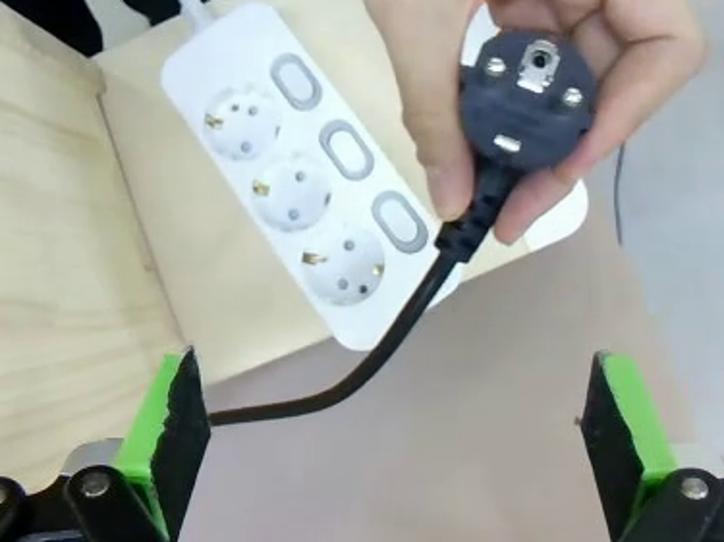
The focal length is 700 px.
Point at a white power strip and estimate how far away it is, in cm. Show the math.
Pixel: (346, 226)
Opposite edges: (251, 213), (366, 132)
Span in the image = sqrt((366 - 251)^2 + (213 - 132)^2) = 141 px
Physical span: about 6.6 cm
Depth = focal length * physical span / span in the image = 700 * 6.6 / 141 = 32.8 cm
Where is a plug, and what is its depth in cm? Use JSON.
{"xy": [529, 87], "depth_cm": 17.1}
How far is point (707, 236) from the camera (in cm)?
129.0
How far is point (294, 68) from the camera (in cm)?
33.4
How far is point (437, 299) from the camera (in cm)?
39.2
